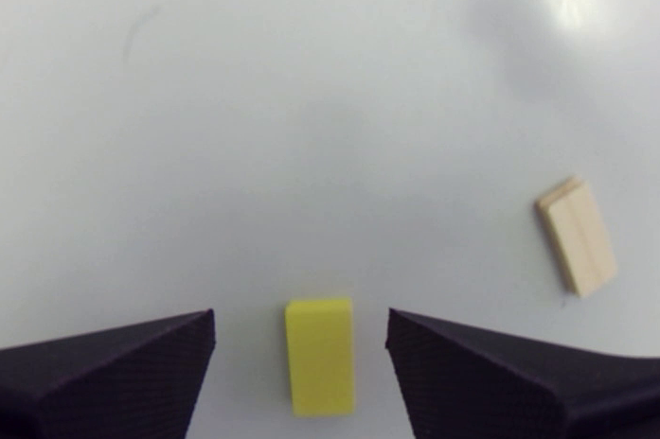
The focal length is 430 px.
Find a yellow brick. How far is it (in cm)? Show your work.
Location: (318, 318)
Edges: (289, 358), (352, 356)
Size in the image = √((352 − 289)² + (358 − 356)²) = 63 px
Physical size ≈ 2.1 cm
Distance = focal length × physical size ÷ size in the image = 430 × 2.1 ÷ 63 = 14.3 cm
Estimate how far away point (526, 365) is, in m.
0.063
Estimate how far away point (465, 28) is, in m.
0.127
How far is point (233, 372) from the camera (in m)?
0.149
